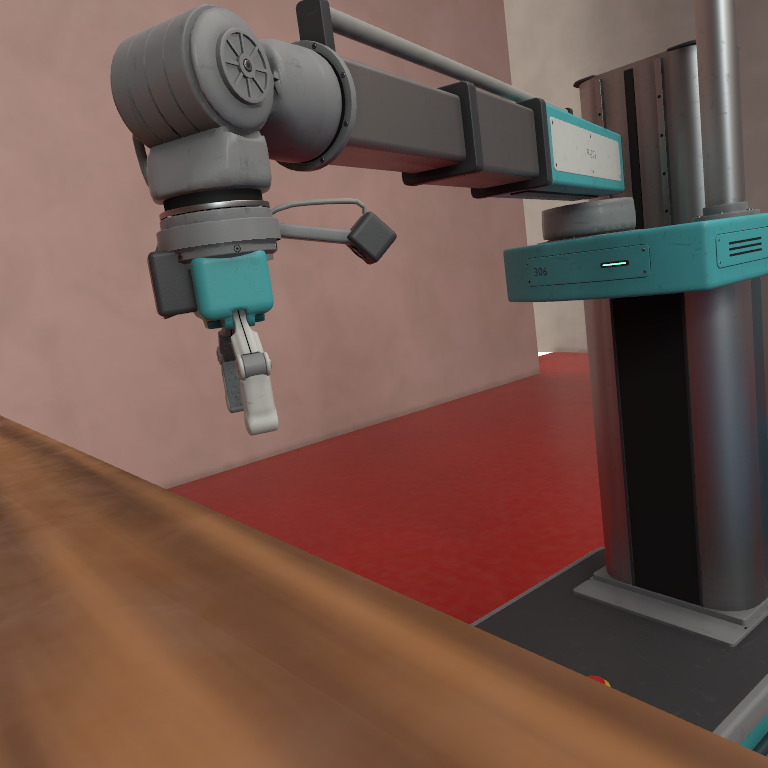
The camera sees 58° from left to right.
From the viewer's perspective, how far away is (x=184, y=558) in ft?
0.999

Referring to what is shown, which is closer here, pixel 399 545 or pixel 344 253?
pixel 399 545

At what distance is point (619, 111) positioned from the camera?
3.817 feet

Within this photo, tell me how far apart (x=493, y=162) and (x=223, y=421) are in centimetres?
320.6

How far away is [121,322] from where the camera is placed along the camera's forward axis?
3.329m

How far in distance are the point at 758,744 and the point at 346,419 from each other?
3.280 metres

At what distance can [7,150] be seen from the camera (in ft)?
9.818

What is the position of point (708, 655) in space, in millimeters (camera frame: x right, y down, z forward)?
(526, 440, 1111)

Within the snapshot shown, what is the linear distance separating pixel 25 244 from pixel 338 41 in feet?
7.085

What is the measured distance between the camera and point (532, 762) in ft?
0.510

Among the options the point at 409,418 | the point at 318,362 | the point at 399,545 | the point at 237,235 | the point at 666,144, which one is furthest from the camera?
the point at 409,418

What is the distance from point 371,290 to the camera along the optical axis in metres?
4.266

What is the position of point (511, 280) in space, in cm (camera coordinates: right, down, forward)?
(21.2, -17.2, 113.9)

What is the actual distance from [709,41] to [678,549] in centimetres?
82.8

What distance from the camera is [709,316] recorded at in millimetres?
1111

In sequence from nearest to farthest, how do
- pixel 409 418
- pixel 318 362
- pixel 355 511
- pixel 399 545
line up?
pixel 399 545 < pixel 355 511 < pixel 318 362 < pixel 409 418

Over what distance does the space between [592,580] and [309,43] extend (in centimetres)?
122.4

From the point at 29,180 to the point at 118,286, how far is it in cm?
58.7

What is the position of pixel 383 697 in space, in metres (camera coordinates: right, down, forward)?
(0.000, 0.085, 0.186)

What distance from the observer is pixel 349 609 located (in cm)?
23.8

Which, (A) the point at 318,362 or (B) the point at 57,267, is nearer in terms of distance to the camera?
(B) the point at 57,267

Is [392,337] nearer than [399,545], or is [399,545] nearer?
[399,545]

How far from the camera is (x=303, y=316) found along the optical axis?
13.018 feet
